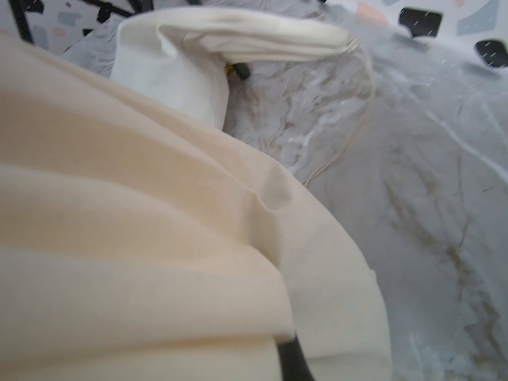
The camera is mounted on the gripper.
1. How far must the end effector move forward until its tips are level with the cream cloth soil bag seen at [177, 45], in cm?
approximately 16.1 cm
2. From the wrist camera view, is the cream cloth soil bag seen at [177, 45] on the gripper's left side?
yep
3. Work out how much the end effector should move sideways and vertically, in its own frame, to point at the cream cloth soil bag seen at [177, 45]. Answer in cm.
left: 8.0 cm, up: 10.0 cm
